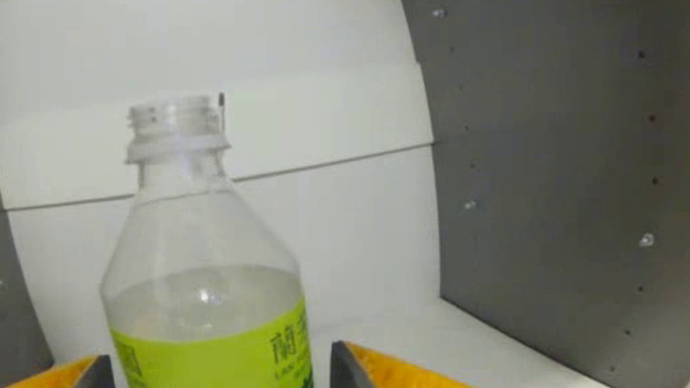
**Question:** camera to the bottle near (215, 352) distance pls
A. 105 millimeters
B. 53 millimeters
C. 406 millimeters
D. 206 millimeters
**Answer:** A

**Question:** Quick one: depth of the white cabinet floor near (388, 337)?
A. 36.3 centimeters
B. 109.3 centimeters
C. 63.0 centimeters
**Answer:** A

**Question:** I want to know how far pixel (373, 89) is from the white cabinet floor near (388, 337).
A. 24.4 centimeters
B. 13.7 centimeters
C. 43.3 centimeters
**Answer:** A

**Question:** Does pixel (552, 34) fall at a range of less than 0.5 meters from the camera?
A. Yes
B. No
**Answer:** A

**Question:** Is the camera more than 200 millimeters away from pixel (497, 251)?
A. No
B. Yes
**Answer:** B

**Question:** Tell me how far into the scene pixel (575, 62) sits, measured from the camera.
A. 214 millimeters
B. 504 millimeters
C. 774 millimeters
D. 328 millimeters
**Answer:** A

